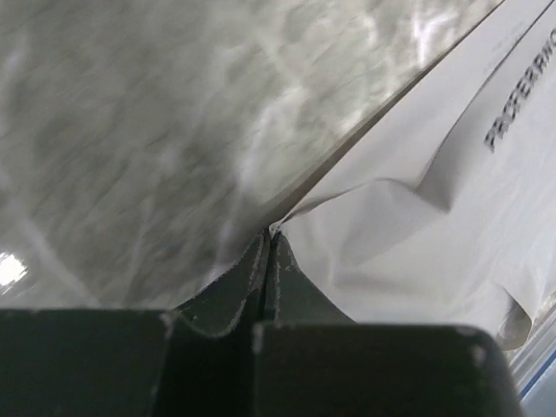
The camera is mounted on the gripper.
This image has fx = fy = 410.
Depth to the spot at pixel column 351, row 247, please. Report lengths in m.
About 0.177 metres
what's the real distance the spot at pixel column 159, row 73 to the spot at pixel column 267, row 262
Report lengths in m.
About 0.060 metres
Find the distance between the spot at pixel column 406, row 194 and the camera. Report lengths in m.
About 0.183 metres
